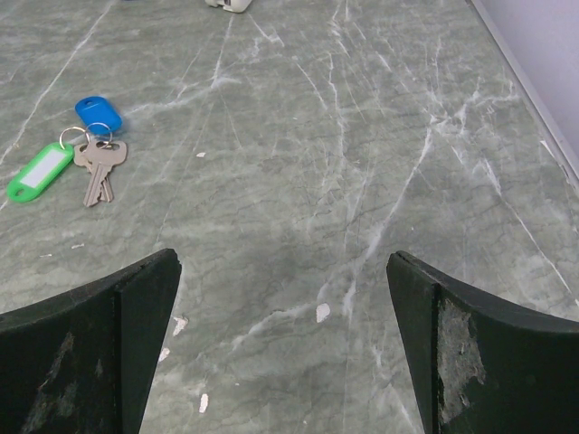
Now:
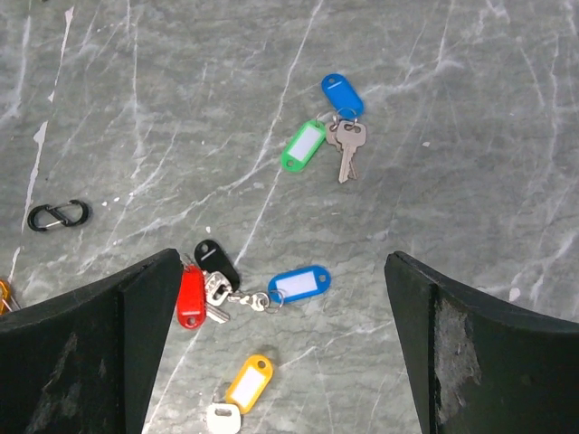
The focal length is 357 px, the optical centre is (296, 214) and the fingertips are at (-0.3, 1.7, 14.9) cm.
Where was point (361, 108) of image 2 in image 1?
[119, 124]
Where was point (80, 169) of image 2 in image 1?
out of view
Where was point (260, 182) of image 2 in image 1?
out of view
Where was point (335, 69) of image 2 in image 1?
[96, 93]
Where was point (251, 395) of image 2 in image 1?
out of view
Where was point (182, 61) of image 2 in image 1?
out of view
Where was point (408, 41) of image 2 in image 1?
[181, 64]
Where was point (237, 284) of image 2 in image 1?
out of view
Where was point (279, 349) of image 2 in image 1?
out of view
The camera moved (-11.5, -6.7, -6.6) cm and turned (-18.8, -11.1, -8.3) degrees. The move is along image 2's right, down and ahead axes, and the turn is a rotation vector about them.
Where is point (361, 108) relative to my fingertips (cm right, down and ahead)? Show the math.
Match in image 1: (119, 124)
Lens distortion: small
Without the rotation = (119, 124) rotated by (18.8, 11.1, 8.3) degrees = (203, -28)
Parallax in x = 203 - 361 = -158 px
Pixels from centre = 203 - 296 = -93 px
Depth = (focal length * move right - pixels from centre * move ahead) / parallax = (357 * (-11.5) - (-93) * (-6.6)) / (-158) = (-4105.5 - 613.8) / (-158) = -4719.3 / (-158) = 29.9 cm
Right of the camera = (x - centre x) * depth / focal length = (361 - 296) * 29.9 / 357 = 5.4 cm
Down from the camera = (y - centre y) * depth / focal length = (108 - 214) * 29.9 / 357 = -8.9 cm
From the fingertips = (right, down, depth) - fingertips = (5.4, -8.9, 29.9) - (-0.3, 1.7, 14.9) = (5.7, -10.6, 15.0) cm
Between the fingers? no
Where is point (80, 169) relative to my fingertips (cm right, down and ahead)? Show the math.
Match in image 1: out of view, so can't triangulate
Depth by eye: about 30.6 cm
Right of the camera: about -18.7 cm
Down from the camera: about -3.9 cm
From the fingertips = (right, down, depth) - fingertips = (-18.7, -3.9, 30.6) - (-0.3, 1.7, 14.9) = (-18.4, -5.6, 15.7) cm
Between the fingers? no
